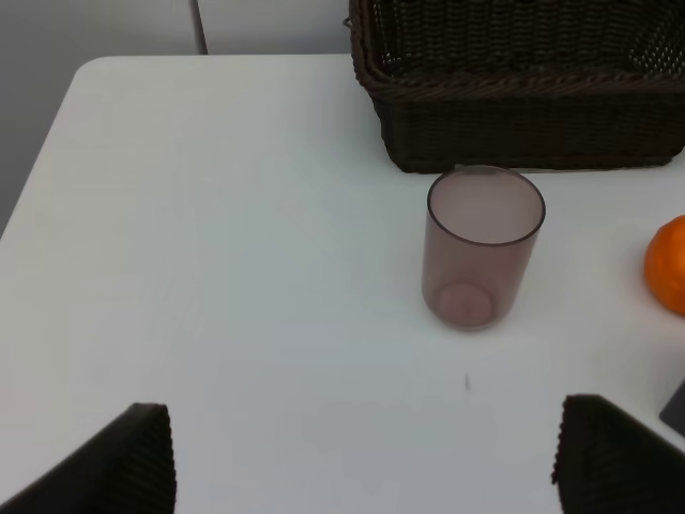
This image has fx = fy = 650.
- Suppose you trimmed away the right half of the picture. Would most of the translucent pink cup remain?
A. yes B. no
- B. no
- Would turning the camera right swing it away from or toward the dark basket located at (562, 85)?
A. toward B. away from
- A. toward
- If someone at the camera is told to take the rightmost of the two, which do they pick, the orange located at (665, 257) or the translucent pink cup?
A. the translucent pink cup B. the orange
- B. the orange
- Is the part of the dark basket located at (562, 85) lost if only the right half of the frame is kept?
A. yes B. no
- B. no
